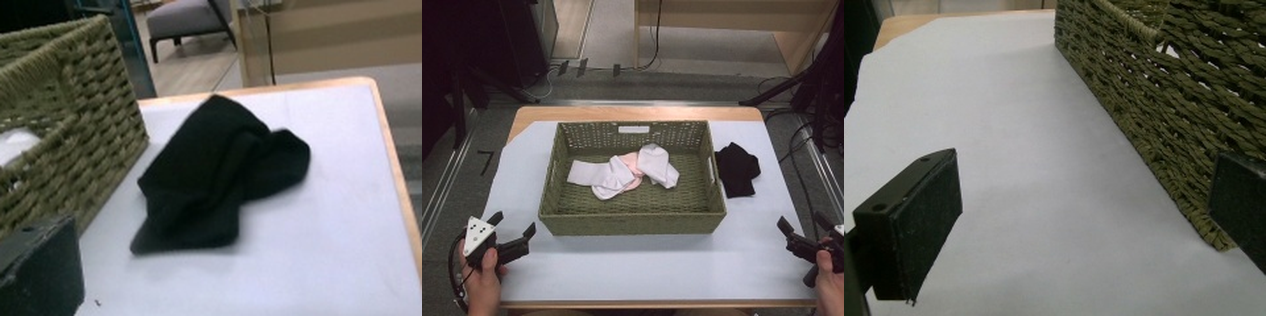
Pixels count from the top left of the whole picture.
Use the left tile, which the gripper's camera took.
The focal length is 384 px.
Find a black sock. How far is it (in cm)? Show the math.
Location: (215, 176)
Opposite edges: (139, 255), (267, 127)
Size in the image = sqrt((267 - 139)^2 + (255 - 127)^2) = 181 px
Real size ≈ 12.7 cm
Depth = focal length * real size / size in the image = 384 * 12.7 / 181 = 26.9 cm
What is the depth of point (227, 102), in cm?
29.5
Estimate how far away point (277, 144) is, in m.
0.288
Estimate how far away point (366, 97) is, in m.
0.383
